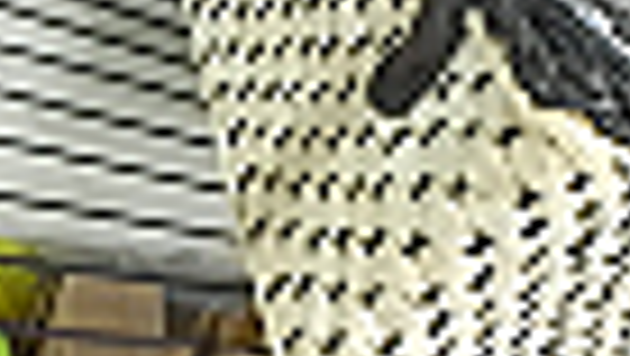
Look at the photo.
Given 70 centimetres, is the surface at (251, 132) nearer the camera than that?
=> yes
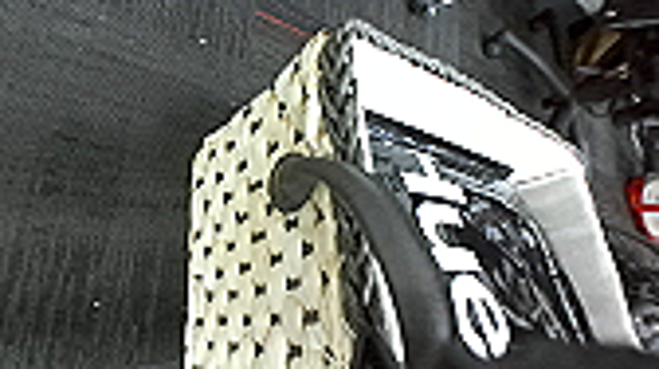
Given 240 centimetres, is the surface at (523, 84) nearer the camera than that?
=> yes
